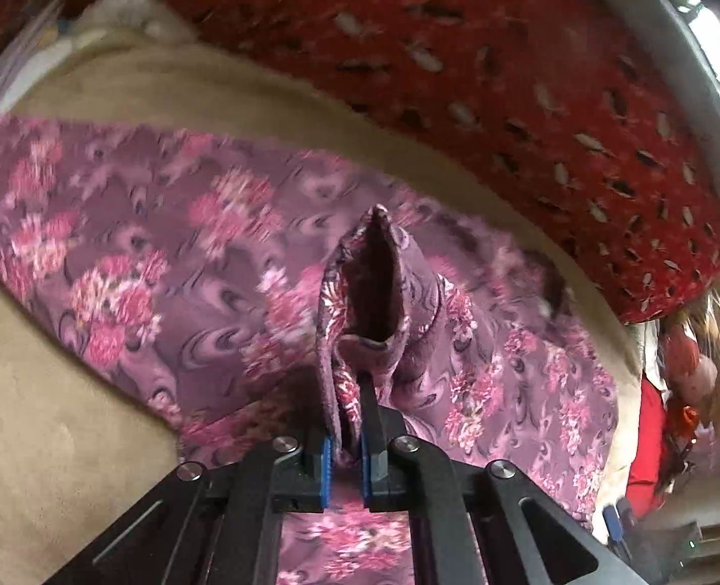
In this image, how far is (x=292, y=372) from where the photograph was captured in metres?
0.14

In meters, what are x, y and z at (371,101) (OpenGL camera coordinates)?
(0.014, 0.208, -0.295)

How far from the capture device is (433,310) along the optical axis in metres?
0.12

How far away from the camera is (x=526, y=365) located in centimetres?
21.2

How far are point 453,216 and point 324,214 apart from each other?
9.7 cm

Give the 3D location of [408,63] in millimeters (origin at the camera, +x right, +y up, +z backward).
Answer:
(50, 227, -246)

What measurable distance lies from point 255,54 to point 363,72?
125mm

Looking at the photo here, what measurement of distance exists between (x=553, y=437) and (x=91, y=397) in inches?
12.65

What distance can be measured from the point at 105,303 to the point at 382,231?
0.13 meters

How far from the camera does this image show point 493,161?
317mm

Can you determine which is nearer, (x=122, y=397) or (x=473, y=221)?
(x=122, y=397)

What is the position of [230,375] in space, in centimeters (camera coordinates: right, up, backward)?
(-5.9, -3.8, -13.0)

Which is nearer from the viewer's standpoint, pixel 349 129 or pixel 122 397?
pixel 122 397

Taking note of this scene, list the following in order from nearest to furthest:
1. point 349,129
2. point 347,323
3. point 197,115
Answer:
1. point 347,323
2. point 197,115
3. point 349,129

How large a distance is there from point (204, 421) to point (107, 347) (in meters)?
0.06

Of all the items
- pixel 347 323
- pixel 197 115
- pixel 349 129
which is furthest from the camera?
pixel 349 129

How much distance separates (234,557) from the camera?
0.124 ft

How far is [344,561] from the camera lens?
0.12 m

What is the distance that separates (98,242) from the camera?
0.12 m

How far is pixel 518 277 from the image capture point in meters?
0.24

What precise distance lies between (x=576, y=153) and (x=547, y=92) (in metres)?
0.08

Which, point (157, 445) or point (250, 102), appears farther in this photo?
point (250, 102)

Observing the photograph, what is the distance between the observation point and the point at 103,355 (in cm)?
10.5
